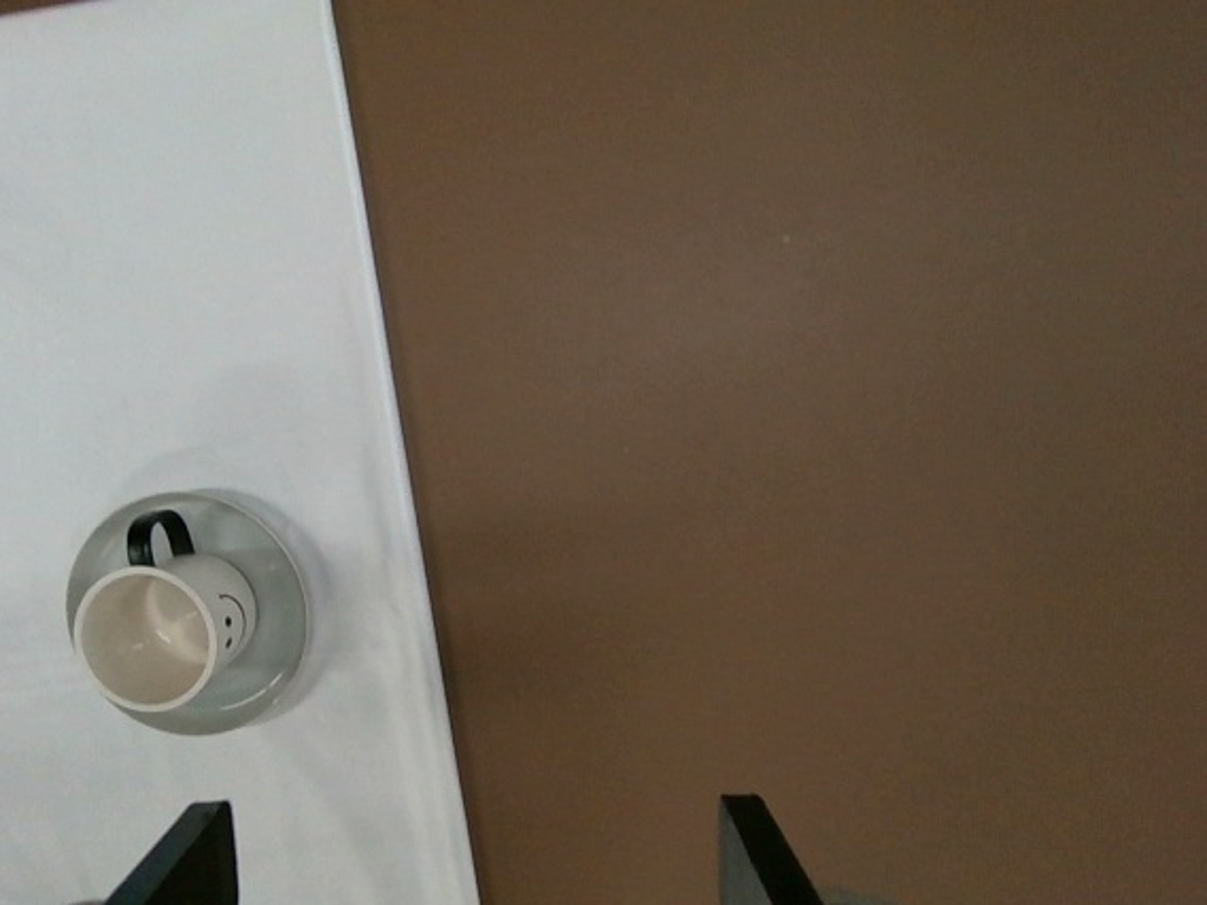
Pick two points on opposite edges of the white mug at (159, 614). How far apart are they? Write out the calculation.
Physical size ≈ 11.3 cm
Opposite edges: (96, 681), (215, 557)
Size in pixels = √((215 − 96)² + (681 − 557)²) = 172 px
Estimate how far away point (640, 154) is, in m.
0.560
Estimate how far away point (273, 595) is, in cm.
60.5
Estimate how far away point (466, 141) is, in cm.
56.7
